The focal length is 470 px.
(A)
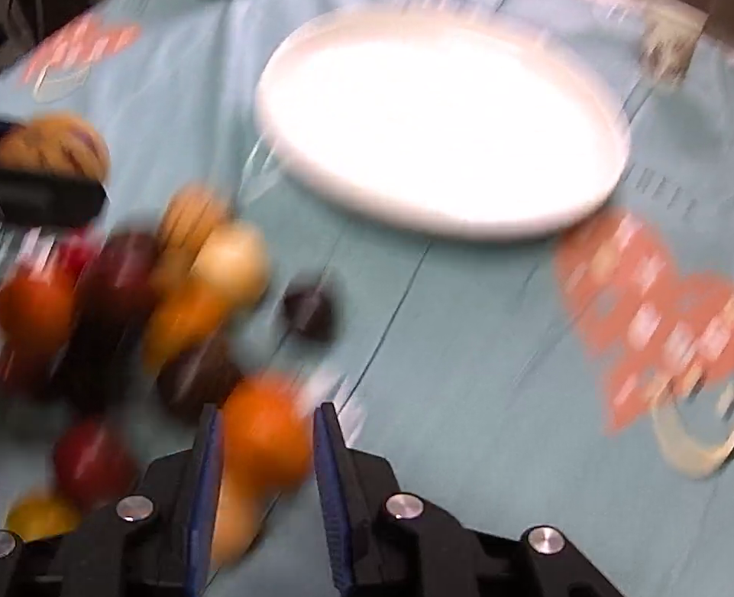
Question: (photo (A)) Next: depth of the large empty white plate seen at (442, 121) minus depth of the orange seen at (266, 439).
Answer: The offset in depth of the large empty white plate seen at (442, 121) relative to the orange seen at (266, 439) is 145 millimetres.

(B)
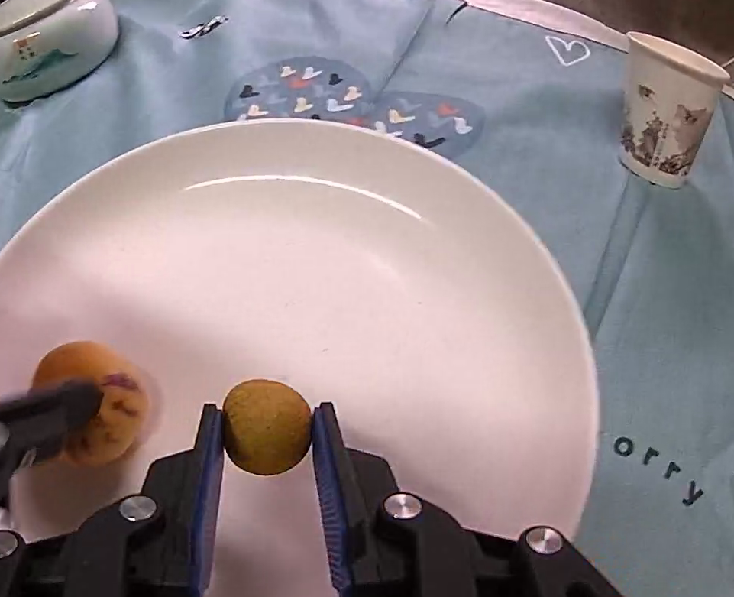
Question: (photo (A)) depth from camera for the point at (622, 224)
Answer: The distance from the camera to the point at (622, 224) is 270 millimetres.

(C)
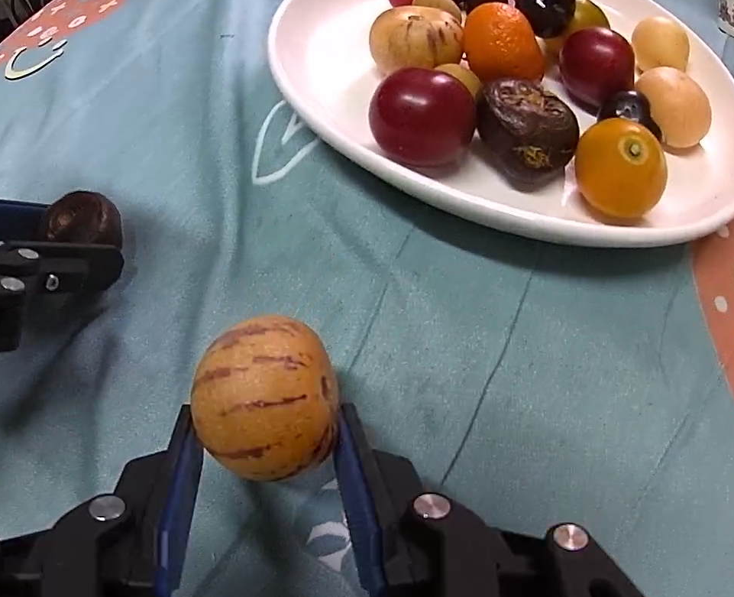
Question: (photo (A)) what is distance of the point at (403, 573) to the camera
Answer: From where the picture was taken, the point at (403, 573) is about 64 millimetres away.

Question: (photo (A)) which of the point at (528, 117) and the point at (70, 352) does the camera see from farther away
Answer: Between the point at (528, 117) and the point at (70, 352), the object deeper in the scene is the point at (528, 117).

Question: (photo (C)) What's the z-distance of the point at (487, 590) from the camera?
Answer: The photo places the point at (487, 590) at a depth of 59 millimetres.

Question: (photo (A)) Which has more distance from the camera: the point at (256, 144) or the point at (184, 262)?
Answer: Out of the point at (184, 262) and the point at (256, 144), the one further from the camera is the point at (256, 144).

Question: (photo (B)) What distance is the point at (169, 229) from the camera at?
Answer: Seen from the camera, the point at (169, 229) lies at a depth of 210 millimetres.

